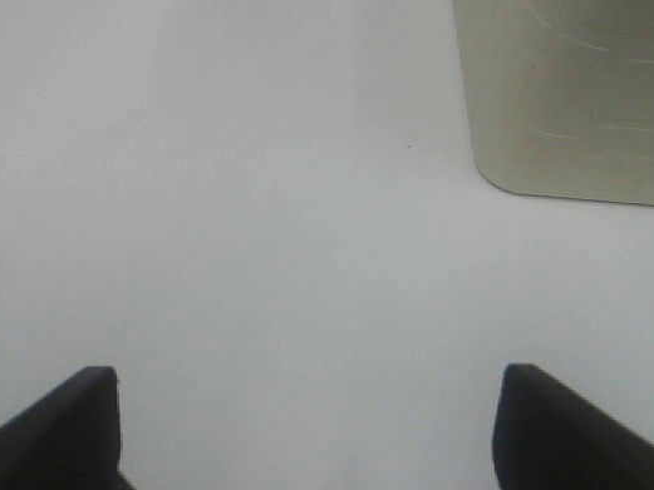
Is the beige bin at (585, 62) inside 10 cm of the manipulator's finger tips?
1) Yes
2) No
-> 2)
